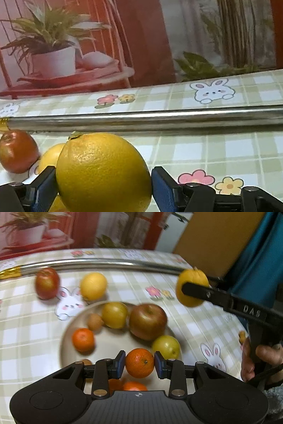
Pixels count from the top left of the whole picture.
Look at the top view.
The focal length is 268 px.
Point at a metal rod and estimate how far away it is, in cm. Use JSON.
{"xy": [189, 117], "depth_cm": 34.7}
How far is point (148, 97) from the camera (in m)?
0.483
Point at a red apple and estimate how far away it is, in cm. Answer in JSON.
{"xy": [18, 151], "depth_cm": 36.4}
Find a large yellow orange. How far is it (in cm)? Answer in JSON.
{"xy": [105, 181], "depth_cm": 11.1}
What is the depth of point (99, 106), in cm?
50.6
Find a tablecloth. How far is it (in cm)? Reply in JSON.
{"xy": [278, 174], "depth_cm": 23.9}
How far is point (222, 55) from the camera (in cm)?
63.7
